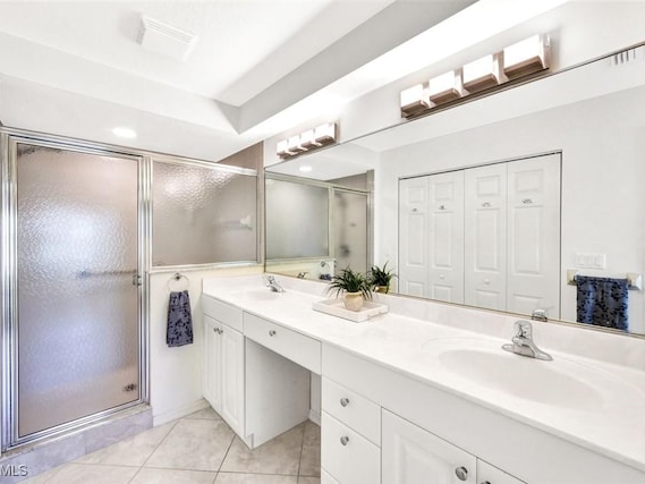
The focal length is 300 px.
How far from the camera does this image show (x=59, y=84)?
143 centimetres

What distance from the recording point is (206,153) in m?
2.47

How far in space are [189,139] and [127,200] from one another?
1.97ft

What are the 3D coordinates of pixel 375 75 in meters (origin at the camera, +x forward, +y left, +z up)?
(1.47, -0.26, 0.82)

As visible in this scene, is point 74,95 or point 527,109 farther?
point 74,95

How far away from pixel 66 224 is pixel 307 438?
2.00m

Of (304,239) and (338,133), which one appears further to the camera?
(304,239)

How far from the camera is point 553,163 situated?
1130 mm

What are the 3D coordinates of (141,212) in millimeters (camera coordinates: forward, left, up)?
(1999, 1252, 203)

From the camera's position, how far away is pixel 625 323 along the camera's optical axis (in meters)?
1.00

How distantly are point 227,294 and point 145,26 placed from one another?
160 cm

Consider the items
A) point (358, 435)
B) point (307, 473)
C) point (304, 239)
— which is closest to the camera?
point (358, 435)

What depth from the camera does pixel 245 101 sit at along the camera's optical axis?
2.06 metres

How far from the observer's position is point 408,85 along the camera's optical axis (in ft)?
4.85

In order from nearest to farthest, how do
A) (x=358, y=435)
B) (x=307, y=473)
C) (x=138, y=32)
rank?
(x=358, y=435), (x=138, y=32), (x=307, y=473)

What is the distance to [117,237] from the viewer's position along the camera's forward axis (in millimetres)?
1915

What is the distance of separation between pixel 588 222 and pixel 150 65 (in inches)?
85.3

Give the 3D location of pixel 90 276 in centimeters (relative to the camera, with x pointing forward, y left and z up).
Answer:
(182, 147, -21)

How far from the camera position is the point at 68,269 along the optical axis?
1.75 metres

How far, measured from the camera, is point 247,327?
5.62 ft

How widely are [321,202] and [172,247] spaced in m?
1.13

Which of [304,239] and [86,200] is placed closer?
[86,200]

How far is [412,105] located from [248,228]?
1.61 metres
